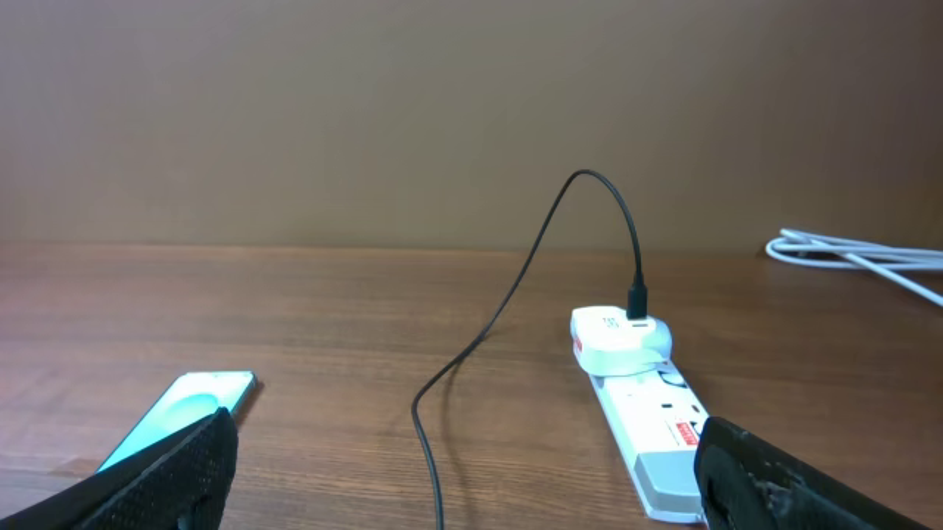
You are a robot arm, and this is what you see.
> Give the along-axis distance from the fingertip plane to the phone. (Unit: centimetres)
About 23.1 centimeters.
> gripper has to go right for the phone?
No.
